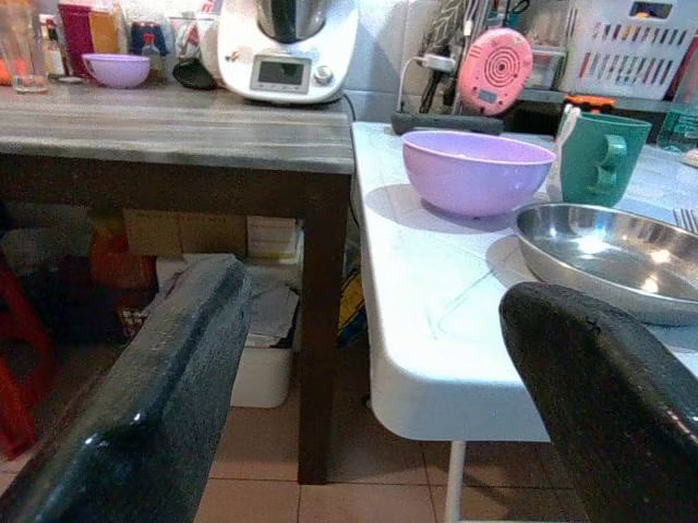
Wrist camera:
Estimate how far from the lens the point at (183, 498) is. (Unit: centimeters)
6.8 cm

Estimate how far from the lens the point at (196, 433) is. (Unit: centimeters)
7.0 cm

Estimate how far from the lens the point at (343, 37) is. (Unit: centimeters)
91.9 cm

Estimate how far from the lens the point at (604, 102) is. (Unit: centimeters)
79.7 cm

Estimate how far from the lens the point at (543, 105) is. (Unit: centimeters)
90.2 cm

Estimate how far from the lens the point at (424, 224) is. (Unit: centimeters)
39.6 cm

